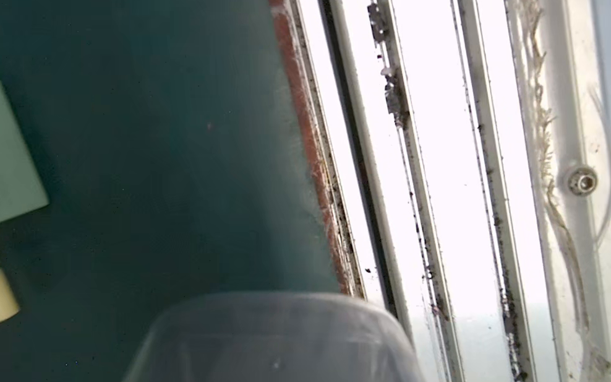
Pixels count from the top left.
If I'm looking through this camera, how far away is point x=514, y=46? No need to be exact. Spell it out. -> six inches
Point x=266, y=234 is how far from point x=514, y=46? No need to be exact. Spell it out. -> five inches
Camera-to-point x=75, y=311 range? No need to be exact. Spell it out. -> seven inches
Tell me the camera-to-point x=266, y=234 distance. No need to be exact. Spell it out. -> seven inches
